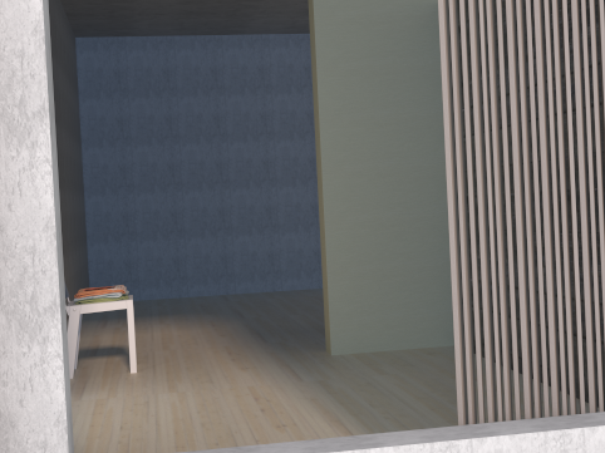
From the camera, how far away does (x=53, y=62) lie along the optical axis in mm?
8480

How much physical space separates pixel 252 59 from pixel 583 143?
8912 mm

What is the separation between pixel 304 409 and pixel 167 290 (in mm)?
6970

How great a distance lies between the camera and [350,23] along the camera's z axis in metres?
6.81

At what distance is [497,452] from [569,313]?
514mm

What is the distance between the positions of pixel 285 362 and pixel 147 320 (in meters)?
3.24

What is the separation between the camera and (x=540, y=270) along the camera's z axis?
3314 millimetres

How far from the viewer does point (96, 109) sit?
11786 mm

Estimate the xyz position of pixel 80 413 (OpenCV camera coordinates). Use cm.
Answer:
(-104, 88, 535)

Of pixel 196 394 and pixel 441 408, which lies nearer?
pixel 441 408

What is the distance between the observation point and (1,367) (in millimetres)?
2895

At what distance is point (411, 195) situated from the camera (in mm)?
6874

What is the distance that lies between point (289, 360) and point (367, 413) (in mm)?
1834

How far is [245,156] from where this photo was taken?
12.0m

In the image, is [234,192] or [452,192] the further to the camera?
[234,192]

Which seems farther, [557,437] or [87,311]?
[87,311]

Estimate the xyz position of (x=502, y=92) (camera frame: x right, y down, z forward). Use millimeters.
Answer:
(598, -401, 3289)

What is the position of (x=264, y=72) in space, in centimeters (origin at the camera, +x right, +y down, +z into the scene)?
(-40, -166, 1201)

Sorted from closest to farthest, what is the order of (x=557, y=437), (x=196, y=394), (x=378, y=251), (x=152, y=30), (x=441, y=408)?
(x=557, y=437)
(x=441, y=408)
(x=196, y=394)
(x=378, y=251)
(x=152, y=30)

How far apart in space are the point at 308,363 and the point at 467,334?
3328 mm

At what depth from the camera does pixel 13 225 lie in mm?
2893

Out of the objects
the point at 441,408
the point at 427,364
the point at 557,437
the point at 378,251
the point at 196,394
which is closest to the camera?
the point at 557,437

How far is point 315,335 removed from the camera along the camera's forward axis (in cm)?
788
